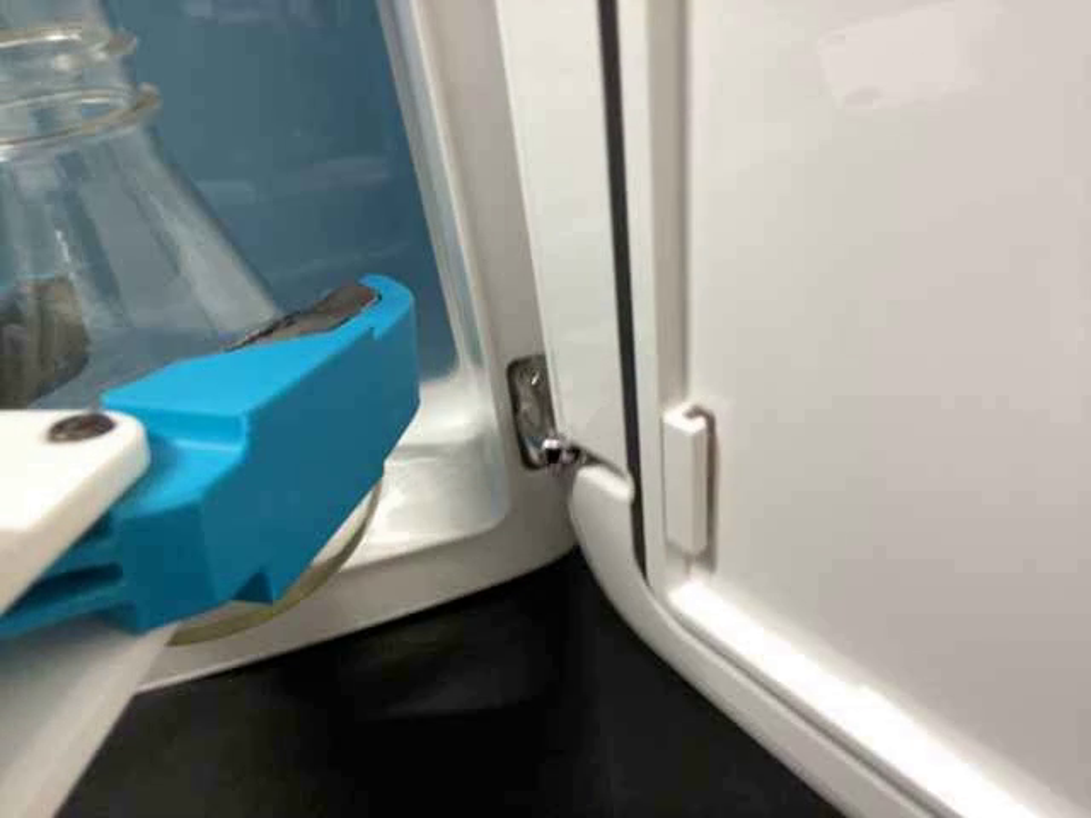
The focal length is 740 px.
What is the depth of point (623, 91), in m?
0.12
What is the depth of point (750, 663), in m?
0.16
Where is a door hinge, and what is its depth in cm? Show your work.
Pixel: (542, 447)
Endpoints: (515, 362), (558, 468)
Span in pixels = sqrt((558 - 515)**2 + (468 - 362)**2) = 114 px
Actual span ~ 2.8 cm
Depth = focal length * actual span / span in pixels = 740 * 2.8 / 114 = 18.2 cm
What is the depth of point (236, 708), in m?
0.20
